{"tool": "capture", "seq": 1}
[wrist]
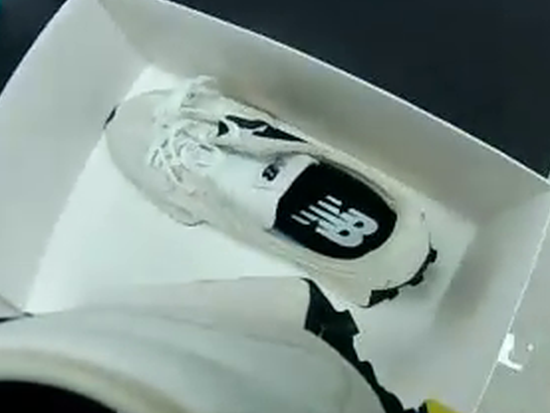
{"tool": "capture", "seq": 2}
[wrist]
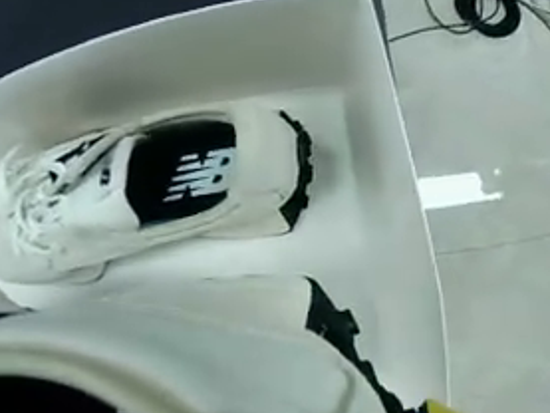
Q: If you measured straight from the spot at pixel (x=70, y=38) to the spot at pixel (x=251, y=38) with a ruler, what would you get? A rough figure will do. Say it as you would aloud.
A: ten inches
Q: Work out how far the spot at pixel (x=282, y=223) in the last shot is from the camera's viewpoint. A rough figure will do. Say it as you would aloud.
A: twelve inches
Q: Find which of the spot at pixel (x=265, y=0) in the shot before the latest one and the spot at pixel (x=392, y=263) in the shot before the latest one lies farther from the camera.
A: the spot at pixel (x=265, y=0) in the shot before the latest one
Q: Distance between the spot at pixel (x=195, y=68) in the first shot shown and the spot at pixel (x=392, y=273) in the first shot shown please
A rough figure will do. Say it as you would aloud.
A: ten inches
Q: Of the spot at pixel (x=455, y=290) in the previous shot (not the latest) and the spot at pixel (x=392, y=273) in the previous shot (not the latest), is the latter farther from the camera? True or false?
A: false
